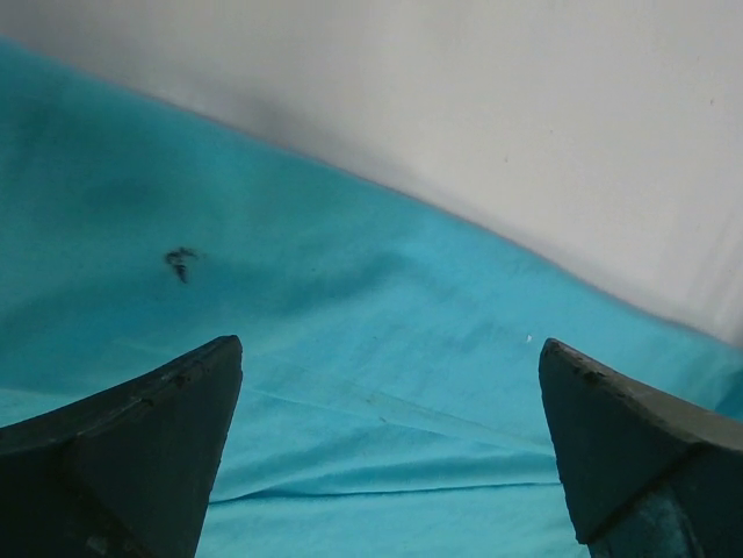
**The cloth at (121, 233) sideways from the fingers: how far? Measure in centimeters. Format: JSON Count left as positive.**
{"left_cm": 8.1}

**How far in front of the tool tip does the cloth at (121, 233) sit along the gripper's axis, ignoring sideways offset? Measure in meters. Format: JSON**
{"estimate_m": 0.028}

